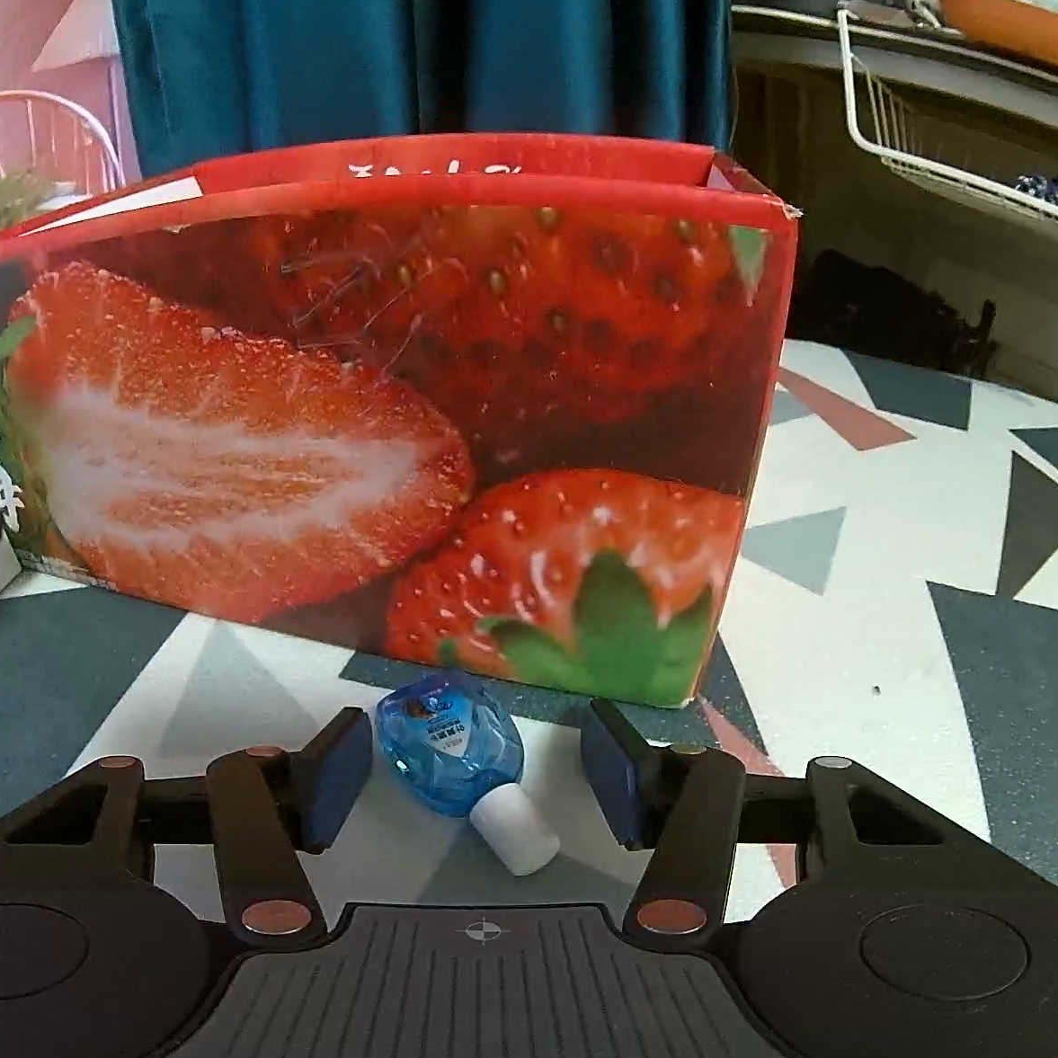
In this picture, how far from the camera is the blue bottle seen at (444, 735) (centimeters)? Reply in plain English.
The distance from the camera to the blue bottle seen at (444, 735) is 15.0cm.
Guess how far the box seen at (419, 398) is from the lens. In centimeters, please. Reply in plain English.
The distance from the camera to the box seen at (419, 398) is 13.5cm.
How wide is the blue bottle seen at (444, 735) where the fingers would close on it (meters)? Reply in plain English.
To grasp the blue bottle seen at (444, 735), the gripper must open about 0.027m.
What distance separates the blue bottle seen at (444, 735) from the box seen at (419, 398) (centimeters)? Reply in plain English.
In the real scene, the blue bottle seen at (444, 735) and the box seen at (419, 398) are separated by 7.5cm, point to point.
